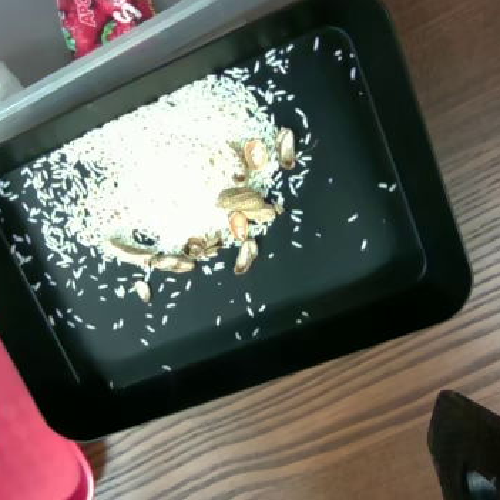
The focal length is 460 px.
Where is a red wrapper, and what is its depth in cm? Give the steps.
Pixel: (103, 10)
Endpoints: (61, 23), (152, 7)
Size in the image = sqrt((152 - 61)^2 + (23 - 7)^2) = 92 px
Real size ≈ 5.3 cm
Distance from the camera = focal length * real size / size in the image = 460 * 5.3 / 92 = 26.5 cm
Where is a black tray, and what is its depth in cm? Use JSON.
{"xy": [378, 292], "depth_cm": 29.4}
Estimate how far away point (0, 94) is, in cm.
23.9
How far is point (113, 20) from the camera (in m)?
0.259
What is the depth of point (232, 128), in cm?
27.5
